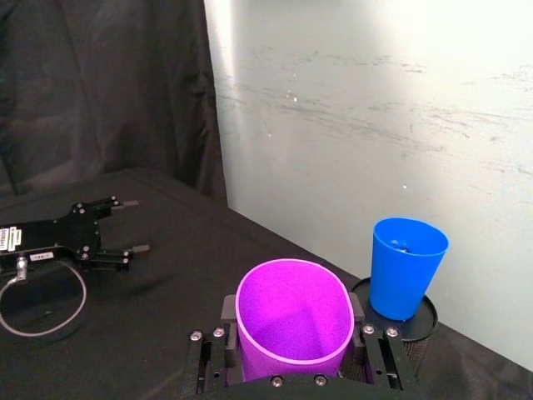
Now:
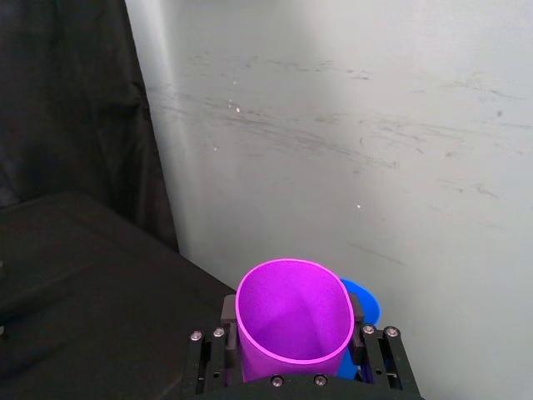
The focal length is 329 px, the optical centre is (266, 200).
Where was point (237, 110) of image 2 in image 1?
[295, 99]
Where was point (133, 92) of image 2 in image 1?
[202, 82]
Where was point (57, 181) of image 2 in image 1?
[134, 157]
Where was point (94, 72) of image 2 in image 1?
[171, 63]
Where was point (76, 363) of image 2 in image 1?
[183, 288]
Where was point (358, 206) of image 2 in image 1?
[404, 186]
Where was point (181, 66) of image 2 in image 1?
[244, 60]
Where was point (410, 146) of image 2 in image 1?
[458, 131]
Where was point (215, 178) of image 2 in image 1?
[267, 162]
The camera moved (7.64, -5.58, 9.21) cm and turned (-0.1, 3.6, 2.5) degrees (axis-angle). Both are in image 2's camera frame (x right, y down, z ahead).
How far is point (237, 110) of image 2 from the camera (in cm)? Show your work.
Match in image 1: (295, 99)
Lens distortion: small
With the camera's turn undone = (295, 99) rotated by (0.1, -3.6, -2.5) degrees = (270, 98)
Shift in x = 270 - 237 = 33 px
Pixels from centre = 270 - 266 = 4 px
Depth = (focal length * move right - pixels from centre * move ahead) / shift = (329 * 7.64 - 4 * 9.21) / 33 = (2513.56 - 36.84) / 33 = 2476.72 / 33 = 75.1 cm
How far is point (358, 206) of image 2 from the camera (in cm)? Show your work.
Match in image 1: (404, 186)
Lens distortion: small
With the camera's turn undone = (404, 186) rotated by (0.1, -3.6, -2.5) degrees = (380, 180)
Shift in y = 180 - 206 = -26 px
Pixels from centre = 180 - 200 = -20 px
Depth = (focal length * move down - pixels from centre * move ahead) / shift = (329 * (-5.58) - (-20) * 9.21) / (-26) = (-1835.82 - (-184.2)) / (-26) = -1651.62 / (-26) = 63.5 cm
